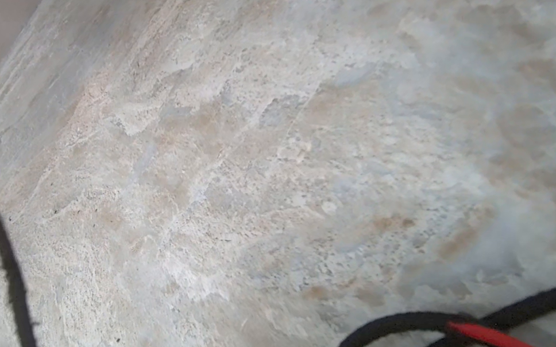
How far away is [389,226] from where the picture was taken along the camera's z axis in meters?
0.149

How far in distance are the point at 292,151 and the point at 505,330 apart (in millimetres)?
92

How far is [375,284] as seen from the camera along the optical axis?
5.58 inches

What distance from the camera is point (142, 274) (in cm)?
18.0

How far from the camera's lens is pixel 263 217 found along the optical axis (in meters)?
0.170

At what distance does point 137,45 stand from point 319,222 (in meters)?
0.196

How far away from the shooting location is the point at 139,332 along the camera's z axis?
0.166 metres

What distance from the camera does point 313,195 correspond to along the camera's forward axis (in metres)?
0.165

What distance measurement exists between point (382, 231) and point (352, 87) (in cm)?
6.2

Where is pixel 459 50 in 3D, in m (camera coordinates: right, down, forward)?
(0.062, -0.041, 0.171)

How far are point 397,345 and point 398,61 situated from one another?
0.103 meters

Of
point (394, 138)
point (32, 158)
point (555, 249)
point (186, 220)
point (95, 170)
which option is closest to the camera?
point (555, 249)

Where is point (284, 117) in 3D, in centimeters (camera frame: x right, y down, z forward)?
(0.1, -2.3, 19.0)

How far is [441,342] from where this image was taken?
0.125 meters

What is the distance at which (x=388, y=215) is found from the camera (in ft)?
0.497

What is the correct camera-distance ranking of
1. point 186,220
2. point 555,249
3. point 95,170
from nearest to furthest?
point 555,249 < point 186,220 < point 95,170

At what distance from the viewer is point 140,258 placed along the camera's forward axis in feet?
0.609

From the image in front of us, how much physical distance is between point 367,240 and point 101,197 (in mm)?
154

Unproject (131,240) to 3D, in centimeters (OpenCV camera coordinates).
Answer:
(-7.8, 3.4, 19.3)

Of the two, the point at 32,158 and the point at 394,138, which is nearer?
the point at 394,138

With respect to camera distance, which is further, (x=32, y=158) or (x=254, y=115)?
(x=32, y=158)

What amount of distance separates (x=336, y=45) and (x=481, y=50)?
0.055 m

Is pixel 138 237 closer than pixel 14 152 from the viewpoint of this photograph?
Yes
